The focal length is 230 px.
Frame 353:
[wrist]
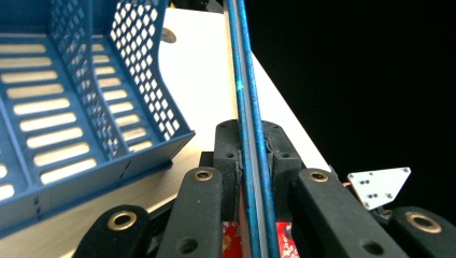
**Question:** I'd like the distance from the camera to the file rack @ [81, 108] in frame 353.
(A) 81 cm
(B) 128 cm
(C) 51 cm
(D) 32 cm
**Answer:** D

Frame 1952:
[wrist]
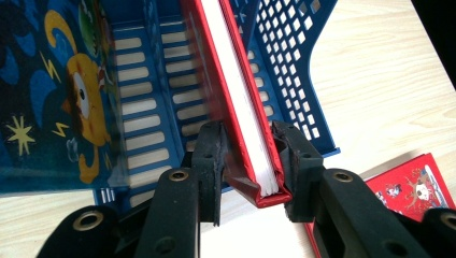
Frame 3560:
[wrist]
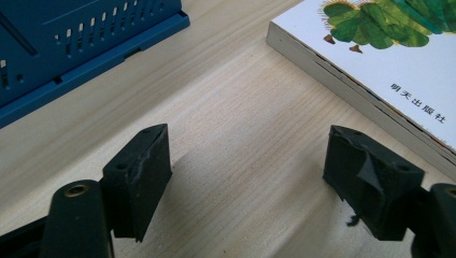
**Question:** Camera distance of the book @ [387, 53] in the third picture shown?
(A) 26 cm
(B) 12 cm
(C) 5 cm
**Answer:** B

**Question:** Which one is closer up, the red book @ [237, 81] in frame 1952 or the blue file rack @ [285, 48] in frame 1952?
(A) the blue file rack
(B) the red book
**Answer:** B

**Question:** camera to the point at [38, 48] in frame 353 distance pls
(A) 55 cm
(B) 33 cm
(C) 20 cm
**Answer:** B

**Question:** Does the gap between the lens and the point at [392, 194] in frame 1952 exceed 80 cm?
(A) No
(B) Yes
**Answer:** A

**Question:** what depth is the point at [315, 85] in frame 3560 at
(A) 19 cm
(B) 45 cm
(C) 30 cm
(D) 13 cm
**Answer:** D

